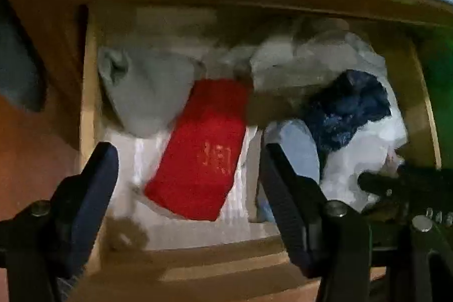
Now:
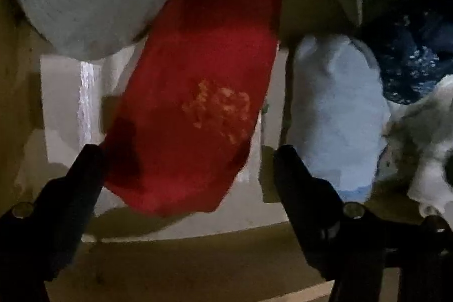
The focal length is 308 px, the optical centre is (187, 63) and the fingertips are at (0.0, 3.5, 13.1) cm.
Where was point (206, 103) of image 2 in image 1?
[209, 152]
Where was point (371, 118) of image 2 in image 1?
[307, 161]
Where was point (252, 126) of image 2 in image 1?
[233, 166]
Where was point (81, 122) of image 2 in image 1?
[136, 172]
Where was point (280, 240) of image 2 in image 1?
[258, 242]
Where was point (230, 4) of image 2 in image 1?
[219, 103]
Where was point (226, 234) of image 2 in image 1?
[223, 244]
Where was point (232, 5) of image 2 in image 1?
[220, 104]
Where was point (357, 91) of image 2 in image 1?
[297, 147]
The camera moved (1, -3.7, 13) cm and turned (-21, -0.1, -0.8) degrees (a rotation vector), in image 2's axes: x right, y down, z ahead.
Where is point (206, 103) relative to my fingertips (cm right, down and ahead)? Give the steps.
In image 1: (209, 152)
Lens distortion: small
Without the rotation = (209, 152) rotated by (21, 0.1, 0.8) degrees = (208, 37)
Shift in y = 37 - 103 = -66 px
Pixels from centre = 37 - 63 = -26 px
Depth = (focal length × move down - pixels from centre × move ahead) / shift = (308 × (-3.7) - (-26) × 13) / (-66) = (-1139.6 - (-338)) / (-66) = -801.6 / (-66) = 12.1 cm
Right of the camera = (x - centre x) × depth / focal length = (206 - 187) × 12.1 / 308 = 0.7 cm
Down from the camera = (y - centre y) × depth / focal length = (103 - 63) × 12.1 / 308 = 1.6 cm
Offset = (right, down, depth) - fingertips = (0.7, 1.6, 12.1) - (0.0, 3.5, 13.1) = (0.7, -1.9, -1.0) cm
If I closed now, would that point be between the fingertips? no
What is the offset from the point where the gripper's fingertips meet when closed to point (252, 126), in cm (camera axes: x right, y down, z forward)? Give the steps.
In image 1: (233, 166)
Lens distortion: too large to triangulate
Depth ≈ 13.9 cm
Right of the camera = (x - centre x) × depth / focal length = (252 - 187) × 13.9 / 308 = 2.9 cm
Down from the camera = (y - centre y) × depth / focal length = (126 - 63) × 13.9 / 308 = 2.8 cm
Offset = (right, down, depth) - fingertips = (2.9, 2.8, 13.9) - (0.0, 3.5, 13.1) = (2.9, -0.7, 0.8) cm
If I closed now, would that point be between the fingertips? maybe
